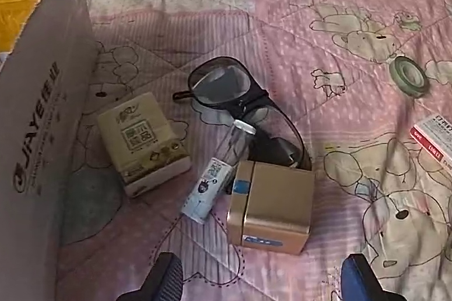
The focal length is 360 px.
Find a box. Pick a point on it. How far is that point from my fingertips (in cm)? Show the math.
Where the fingertips would meet: pixel (260, 261), depth ≈ 13.1 cm
Box: pixel (272, 199), depth ≈ 22.2 cm
Ahead = object depth - fingertip depth = 22.2 - 13.1 = 9.1 cm
Right of the fingertips ≈ 0.8 cm
Down from the fingertips ≈ -1.5 cm
Straight-line distance = √(ahead² + right² + down²) = √(9.1² + 0.8² + (-1.5)²) = 9.3 cm
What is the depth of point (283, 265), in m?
0.247
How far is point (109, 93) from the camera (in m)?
0.315
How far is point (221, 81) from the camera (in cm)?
30.5
